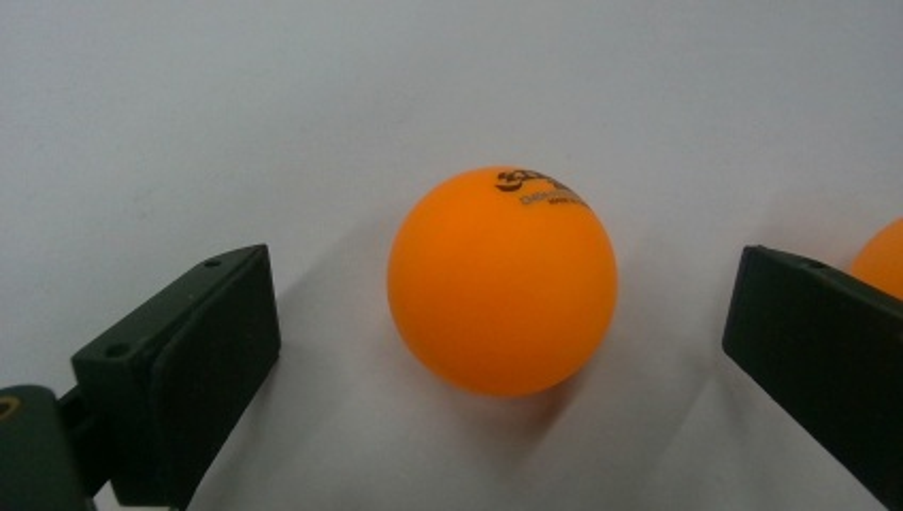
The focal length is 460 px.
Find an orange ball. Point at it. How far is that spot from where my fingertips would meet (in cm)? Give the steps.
Where the fingertips would meet: at (493, 282), depth: about 11.2 cm
Orange ball: at (503, 271), depth: about 6.8 cm
Ahead = object depth - fingertip depth = 6.8 - 11.2 = -4.4 cm
Right of the fingertips: about -0.3 cm
Down from the fingertips: about -0.4 cm
Distance = sqrt(ahead^2 + right^2 + down^2) = sqrt((-4.4)^2 + (-0.3)^2 + (-0.4)^2) = 4.4 cm
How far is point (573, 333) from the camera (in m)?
0.072
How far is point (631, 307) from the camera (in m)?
0.104
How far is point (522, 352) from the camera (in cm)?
7.2
